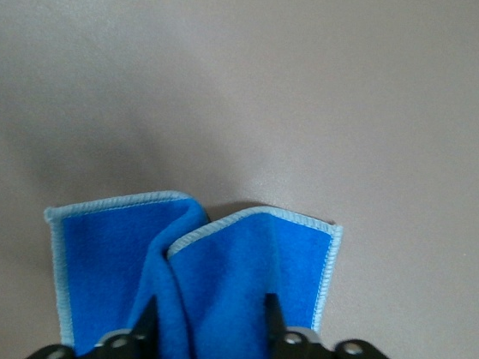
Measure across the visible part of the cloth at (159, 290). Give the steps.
Physical size ≈ 15.0 cm
Edge pixels: (54, 273), (321, 316)
Size in pixels = √((321 − 54)² + (316 − 273)²) = 270 px
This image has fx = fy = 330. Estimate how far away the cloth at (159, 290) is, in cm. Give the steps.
Distance = focal length × physical size ÷ size in pixels = 330 × 15.0 ÷ 270 = 18.3 cm
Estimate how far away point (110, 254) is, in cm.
17.4
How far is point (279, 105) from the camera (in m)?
0.188
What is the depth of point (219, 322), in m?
0.137
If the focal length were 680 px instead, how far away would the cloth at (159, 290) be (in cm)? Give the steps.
Distance = focal length × physical size ÷ size in pixels = 680 × 15.0 ÷ 270 = 37.8 cm
